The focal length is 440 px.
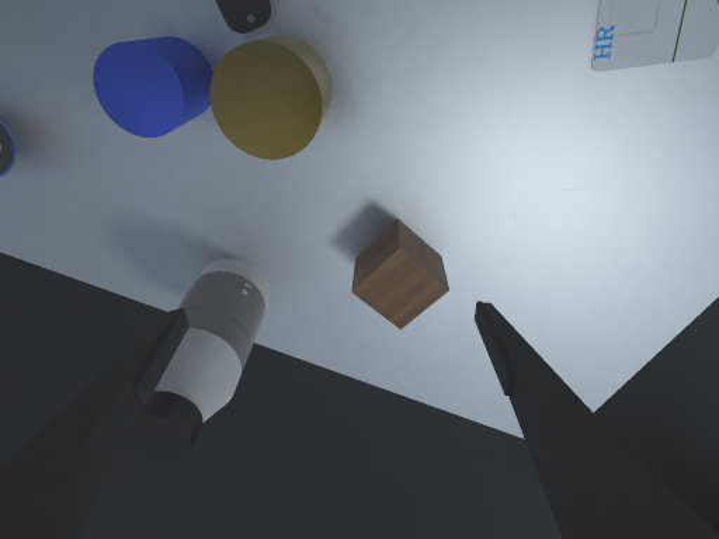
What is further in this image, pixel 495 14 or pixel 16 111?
pixel 16 111

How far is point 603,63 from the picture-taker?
0.203m

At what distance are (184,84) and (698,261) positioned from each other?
0.948 ft

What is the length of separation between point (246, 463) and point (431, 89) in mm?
1668

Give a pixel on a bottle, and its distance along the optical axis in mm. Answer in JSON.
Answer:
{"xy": [202, 360], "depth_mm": 199}

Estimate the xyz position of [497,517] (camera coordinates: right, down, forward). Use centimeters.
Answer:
(54.0, 96.7, 170.5)

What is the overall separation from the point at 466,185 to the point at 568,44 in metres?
0.078

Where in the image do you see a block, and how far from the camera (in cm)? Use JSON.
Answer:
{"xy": [399, 275], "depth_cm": 22.5}

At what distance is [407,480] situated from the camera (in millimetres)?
1612

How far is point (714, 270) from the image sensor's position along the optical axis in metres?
0.256

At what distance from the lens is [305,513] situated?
1750 millimetres

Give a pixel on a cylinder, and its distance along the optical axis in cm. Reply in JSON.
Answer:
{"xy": [271, 96], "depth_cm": 17.9}

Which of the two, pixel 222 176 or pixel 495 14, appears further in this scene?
pixel 222 176

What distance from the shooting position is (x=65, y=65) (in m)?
0.215

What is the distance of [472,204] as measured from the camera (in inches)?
9.54

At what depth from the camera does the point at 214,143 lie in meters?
0.232

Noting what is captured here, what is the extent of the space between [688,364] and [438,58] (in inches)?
57.34

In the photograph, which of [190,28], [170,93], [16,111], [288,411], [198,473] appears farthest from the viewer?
[198,473]

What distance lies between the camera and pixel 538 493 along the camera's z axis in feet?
5.300

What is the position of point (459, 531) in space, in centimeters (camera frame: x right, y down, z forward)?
(40.6, 105.9, 176.6)
